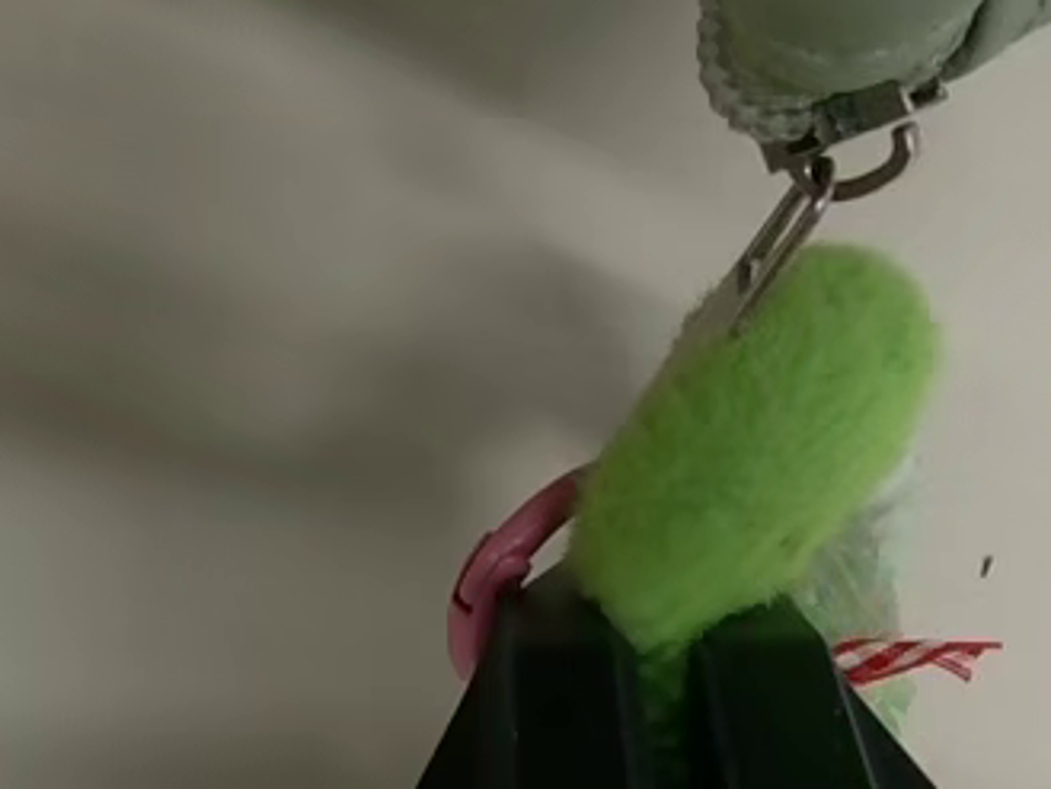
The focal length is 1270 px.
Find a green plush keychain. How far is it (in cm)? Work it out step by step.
Location: (765, 455)
Opposite edges: (610, 615), (910, 275)
Apparent size = √((910 - 610)² + (615 - 275)²) = 453 px
True size ≈ 2.9 cm
Depth = focal length × true size / apparent size = 1270 × 2.9 / 453 = 8.1 cm
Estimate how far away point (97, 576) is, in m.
0.115
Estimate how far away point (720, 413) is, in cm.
7.9
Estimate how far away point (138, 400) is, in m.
0.116
